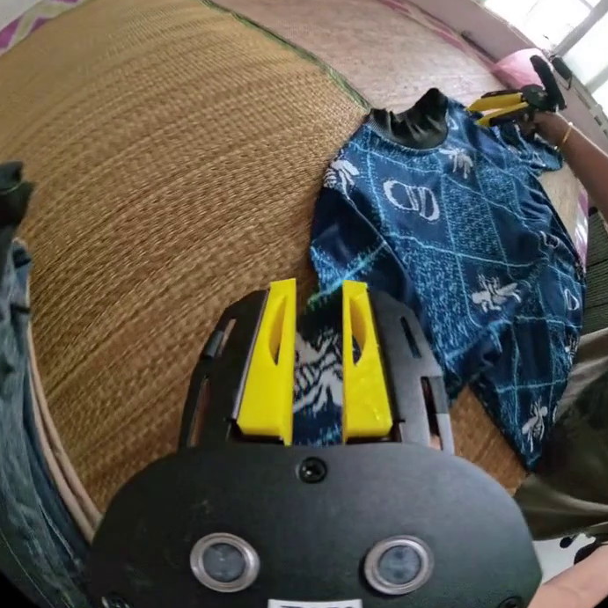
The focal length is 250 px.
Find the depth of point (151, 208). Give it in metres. about 0.184 m
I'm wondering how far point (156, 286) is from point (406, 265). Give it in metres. about 0.214 m
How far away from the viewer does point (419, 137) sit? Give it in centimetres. about 25.7 cm
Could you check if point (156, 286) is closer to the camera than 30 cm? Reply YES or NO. YES
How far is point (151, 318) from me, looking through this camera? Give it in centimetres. about 17.2 cm
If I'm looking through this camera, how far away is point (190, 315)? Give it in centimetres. about 17.9 cm
